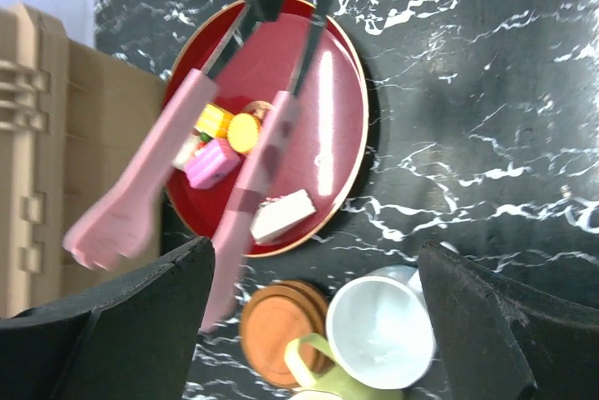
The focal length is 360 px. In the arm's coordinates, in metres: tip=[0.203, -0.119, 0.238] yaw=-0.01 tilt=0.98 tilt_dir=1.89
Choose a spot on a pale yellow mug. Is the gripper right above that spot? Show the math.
Pale yellow mug: pixel (334, 382)
Where the gripper would land: (420, 227)
Offset right in the picture ≈ -0.051 m
Offset up in the picture ≈ -0.123 m
Picture right, in the arm's axes = (cos(yaw), sin(yaw)) = (cos(-0.01), sin(-0.01)) = (1.000, -0.010)
Picture up, in the arm's axes = (-sin(yaw), cos(yaw)) = (0.010, 1.000)
Move = offset right × picture right + offset up × picture up = -0.051 × (1.000, -0.010) + (-0.123) × (0.010, 1.000) = (-0.052, -0.122) m
Target = tip + move = (0.203, -0.119) + (-0.052, -0.122) = (0.151, -0.241) m
Distance to move = √((-0.052)² + (-0.122)²) = 0.133 m
Lined up (within 0.02 m)? 0.133 ≥ 0.02, so no
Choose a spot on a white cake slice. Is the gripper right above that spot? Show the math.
White cake slice: pixel (277, 217)
Where the gripper would land: (420, 227)
Offset right in the picture ≈ -0.146 m
Offset up in the picture ≈ 0.009 m
Picture right, in the arm's axes = (cos(yaw), sin(yaw)) = (cos(-0.01), sin(-0.01)) = (1.000, -0.010)
Picture up, in the arm's axes = (-sin(yaw), cos(yaw)) = (0.010, 1.000)
Move = offset right × picture right + offset up × picture up = -0.146 × (1.000, -0.010) + 0.009 × (0.010, 1.000) = (-0.146, 0.010) m
Target = tip + move = (0.203, -0.119) + (-0.146, 0.010) = (0.057, -0.109) m
Distance to move = √((-0.146)² + 0.010²) = 0.146 m
Lined up (within 0.02 m)? 0.146 ≥ 0.02, so no
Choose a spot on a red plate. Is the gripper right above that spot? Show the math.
Red plate: pixel (324, 154)
Where the gripper would land: (420, 227)
Offset right in the picture ≈ -0.103 m
Offset up in the picture ≈ 0.077 m
Picture right, in the arm's axes = (cos(yaw), sin(yaw)) = (cos(-0.01), sin(-0.01)) = (1.000, -0.010)
Picture up, in the arm's axes = (-sin(yaw), cos(yaw)) = (0.010, 1.000)
Move = offset right × picture right + offset up × picture up = -0.103 × (1.000, -0.010) + 0.077 × (0.010, 1.000) = (-0.102, 0.078) m
Target = tip + move = (0.203, -0.119) + (-0.102, 0.078) = (0.101, -0.041) m
Distance to move = √((-0.102)² + 0.078²) = 0.128 m
Lined up (within 0.02 m)? 0.128 ≥ 0.02, so no
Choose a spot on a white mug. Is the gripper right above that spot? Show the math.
White mug: pixel (378, 322)
Where the gripper would land: (420, 227)
Offset right in the picture ≈ -0.017 m
Offset up in the picture ≈ -0.073 m
Picture right, in the arm's axes = (cos(yaw), sin(yaw)) = (cos(-0.01), sin(-0.01)) = (1.000, -0.010)
Picture up, in the arm's axes = (-sin(yaw), cos(yaw)) = (0.010, 1.000)
Move = offset right × picture right + offset up × picture up = -0.017 × (1.000, -0.010) + (-0.073) × (0.010, 1.000) = (-0.018, -0.073) m
Target = tip + move = (0.203, -0.119) + (-0.018, -0.073) = (0.185, -0.192) m
Distance to move = √((-0.018)² + (-0.073)²) = 0.075 m
Lined up (within 0.02 m)? 0.075 ≥ 0.02, so no
